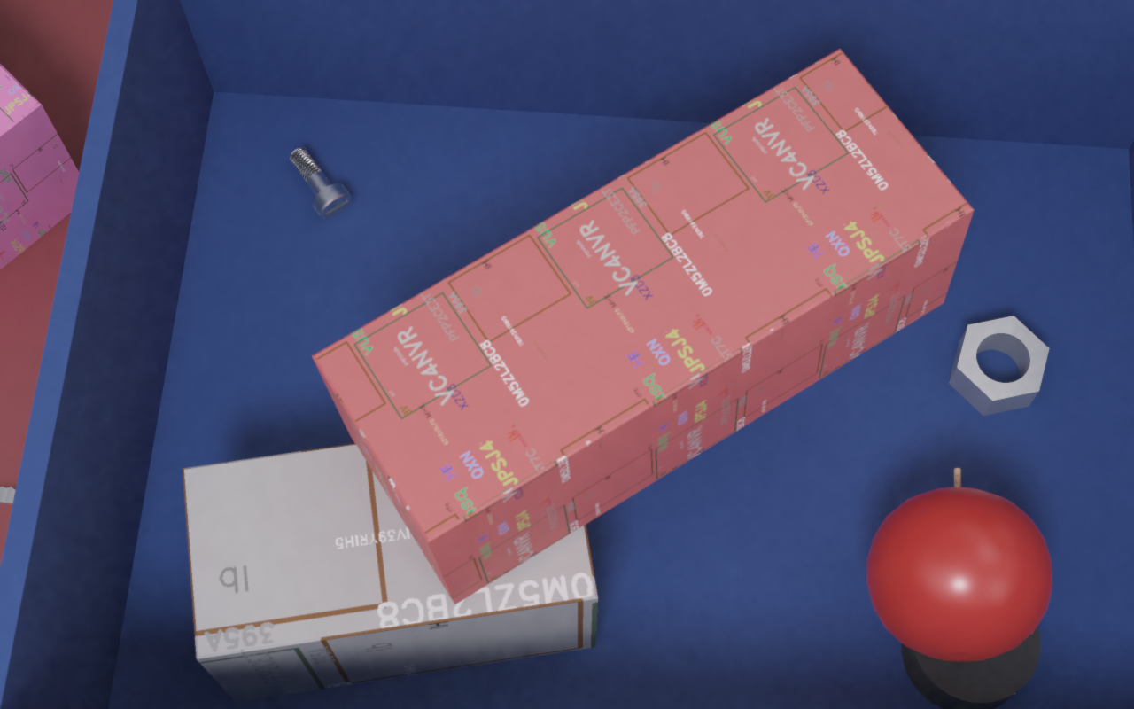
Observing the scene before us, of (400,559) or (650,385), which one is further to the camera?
(400,559)

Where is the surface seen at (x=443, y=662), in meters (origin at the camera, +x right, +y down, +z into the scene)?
(-0.045, 0.111, 0.641)

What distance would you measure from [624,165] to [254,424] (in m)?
0.184

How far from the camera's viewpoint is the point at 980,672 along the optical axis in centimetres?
63.0

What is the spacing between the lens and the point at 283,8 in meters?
0.682

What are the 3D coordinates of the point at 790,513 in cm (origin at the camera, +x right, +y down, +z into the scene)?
(8.5, 6.1, 67.5)

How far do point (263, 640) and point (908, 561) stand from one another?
21.5cm

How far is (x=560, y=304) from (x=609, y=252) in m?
0.023

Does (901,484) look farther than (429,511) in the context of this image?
Yes

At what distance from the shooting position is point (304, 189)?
0.729m

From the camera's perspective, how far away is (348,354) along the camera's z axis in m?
0.547

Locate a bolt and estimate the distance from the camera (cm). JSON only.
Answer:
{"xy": [324, 191], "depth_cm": 71.1}

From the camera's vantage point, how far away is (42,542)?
0.561 m

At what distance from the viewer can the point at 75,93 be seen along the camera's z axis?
750 millimetres

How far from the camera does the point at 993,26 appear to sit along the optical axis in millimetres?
657

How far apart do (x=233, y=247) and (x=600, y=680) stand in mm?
230

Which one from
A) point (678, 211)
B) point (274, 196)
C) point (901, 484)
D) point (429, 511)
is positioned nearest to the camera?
point (429, 511)

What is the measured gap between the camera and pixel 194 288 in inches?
28.03
